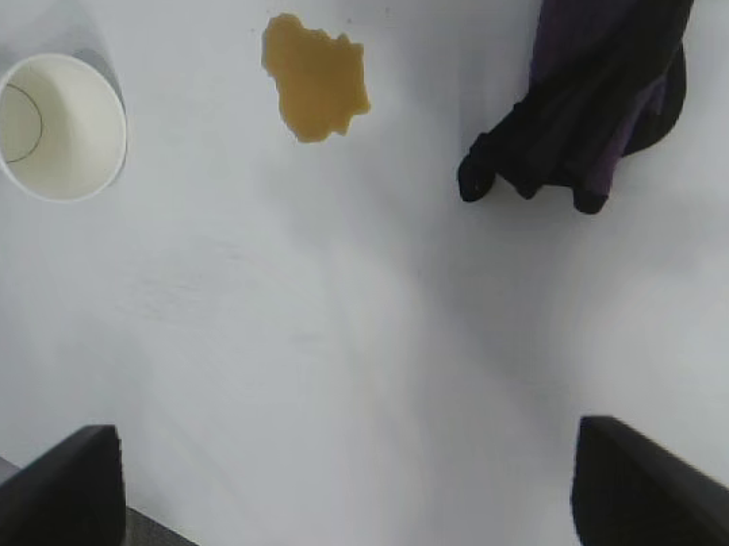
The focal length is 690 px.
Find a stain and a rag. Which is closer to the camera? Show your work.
Stain: at (317, 76), depth ≈ 34.2 cm
Rag: at (587, 100), depth ≈ 23.9 cm
Compare the depths: 23.9 < 34.2
Closer: rag
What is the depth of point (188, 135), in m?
0.40
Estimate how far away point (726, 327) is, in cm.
25.2
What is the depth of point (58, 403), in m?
0.53
